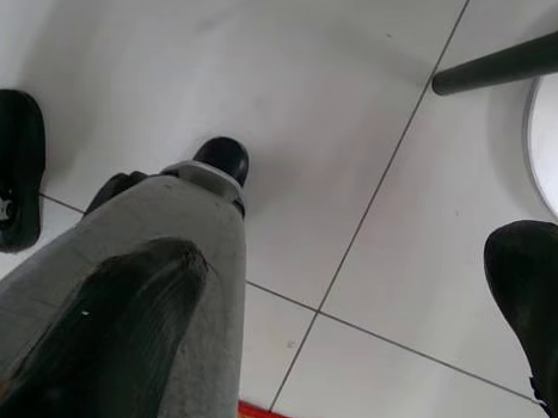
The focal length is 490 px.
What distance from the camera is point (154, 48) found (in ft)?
1.916

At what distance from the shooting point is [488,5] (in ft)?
1.880

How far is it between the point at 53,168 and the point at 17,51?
143 mm

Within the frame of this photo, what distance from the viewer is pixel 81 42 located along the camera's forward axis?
581mm

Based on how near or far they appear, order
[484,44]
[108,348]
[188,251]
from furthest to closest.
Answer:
[484,44], [188,251], [108,348]

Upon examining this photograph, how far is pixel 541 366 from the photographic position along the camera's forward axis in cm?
7.9

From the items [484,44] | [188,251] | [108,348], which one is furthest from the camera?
[484,44]

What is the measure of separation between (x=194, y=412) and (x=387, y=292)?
1.871 feet

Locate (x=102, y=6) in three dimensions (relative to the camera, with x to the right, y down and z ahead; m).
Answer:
(-0.210, -0.241, 0.575)

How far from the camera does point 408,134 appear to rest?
60.8 cm

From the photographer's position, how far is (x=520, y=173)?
61.2cm

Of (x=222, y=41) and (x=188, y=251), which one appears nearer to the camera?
(x=188, y=251)

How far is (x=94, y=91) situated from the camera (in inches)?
23.24

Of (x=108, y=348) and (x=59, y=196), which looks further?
(x=59, y=196)

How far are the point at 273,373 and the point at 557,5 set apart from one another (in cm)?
60.0

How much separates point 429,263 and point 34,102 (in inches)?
21.17

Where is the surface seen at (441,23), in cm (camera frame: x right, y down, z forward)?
(20.1, -23.0, 58.1)

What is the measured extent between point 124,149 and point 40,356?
1.869ft

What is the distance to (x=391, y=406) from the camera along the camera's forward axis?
669 millimetres

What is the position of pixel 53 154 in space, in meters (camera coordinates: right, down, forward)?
(-0.277, -0.067, 0.602)

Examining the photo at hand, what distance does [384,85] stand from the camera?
597 millimetres

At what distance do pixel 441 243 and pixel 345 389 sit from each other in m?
0.241

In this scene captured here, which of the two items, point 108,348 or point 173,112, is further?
point 173,112
